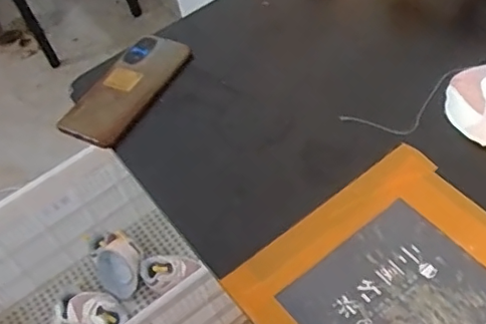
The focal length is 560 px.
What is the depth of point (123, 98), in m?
0.63
